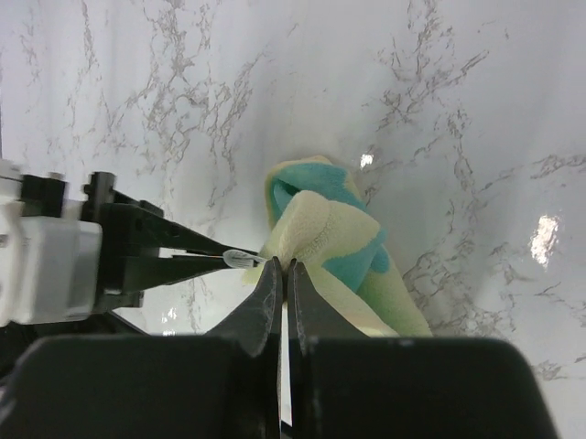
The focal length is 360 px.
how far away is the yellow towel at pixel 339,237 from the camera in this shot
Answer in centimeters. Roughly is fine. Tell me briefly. Looking through the camera, the yellow towel at pixel 339,237 is about 19 centimeters away.
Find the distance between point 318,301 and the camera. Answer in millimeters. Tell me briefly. In this image, the depth of point 318,301 is roughly 100 millimeters.
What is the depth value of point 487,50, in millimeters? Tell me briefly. Seen from the camera, point 487,50 lies at a depth of 232 millimeters.
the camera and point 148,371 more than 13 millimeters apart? yep
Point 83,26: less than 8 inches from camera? nope
